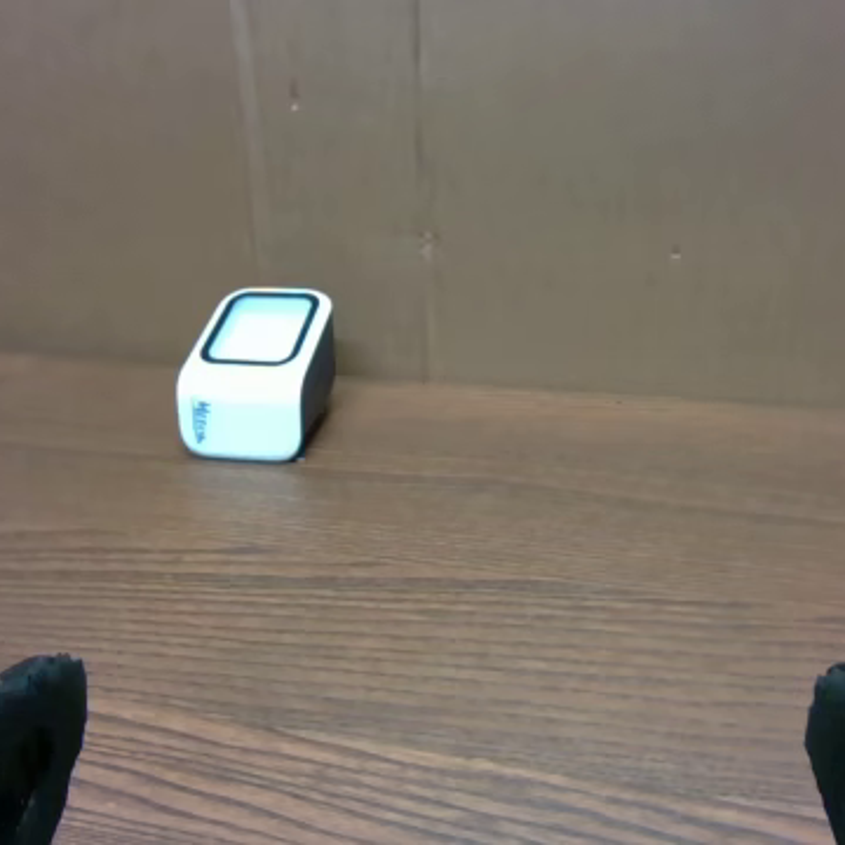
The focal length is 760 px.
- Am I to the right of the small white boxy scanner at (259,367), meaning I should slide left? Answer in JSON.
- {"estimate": true}
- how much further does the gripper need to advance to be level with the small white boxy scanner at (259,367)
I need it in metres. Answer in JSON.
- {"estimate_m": 0.414}
